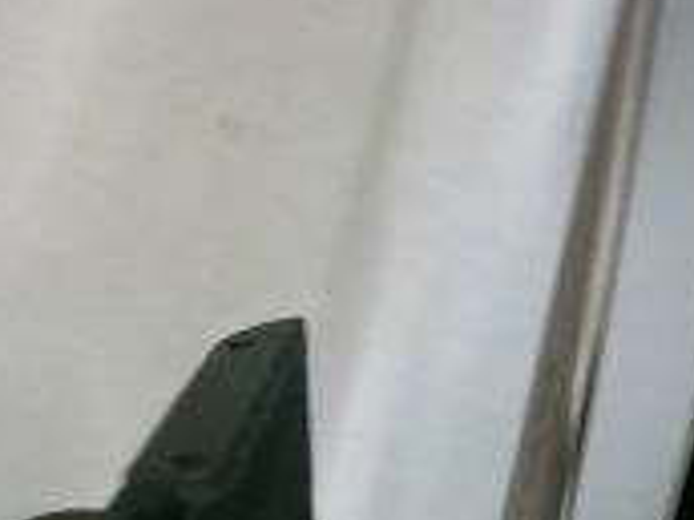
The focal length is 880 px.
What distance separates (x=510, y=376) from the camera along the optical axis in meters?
0.179

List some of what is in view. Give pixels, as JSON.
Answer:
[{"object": "rod", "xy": [587, 264]}]

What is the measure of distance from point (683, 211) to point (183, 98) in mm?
108

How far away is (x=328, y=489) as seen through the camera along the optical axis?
175mm

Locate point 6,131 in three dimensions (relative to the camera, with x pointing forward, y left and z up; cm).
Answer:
(18.2, 6.6, 2.5)

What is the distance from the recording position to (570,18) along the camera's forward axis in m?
0.190

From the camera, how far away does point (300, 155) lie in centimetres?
18.3

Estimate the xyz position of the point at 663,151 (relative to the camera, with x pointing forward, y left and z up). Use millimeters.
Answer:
(187, -69, 24)

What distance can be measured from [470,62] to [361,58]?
23 millimetres

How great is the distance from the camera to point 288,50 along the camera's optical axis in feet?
0.611

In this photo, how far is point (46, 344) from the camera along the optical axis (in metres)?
0.176

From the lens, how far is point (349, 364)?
0.584 feet

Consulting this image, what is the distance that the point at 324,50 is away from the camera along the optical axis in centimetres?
18.7

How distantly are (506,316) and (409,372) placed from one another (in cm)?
2.4
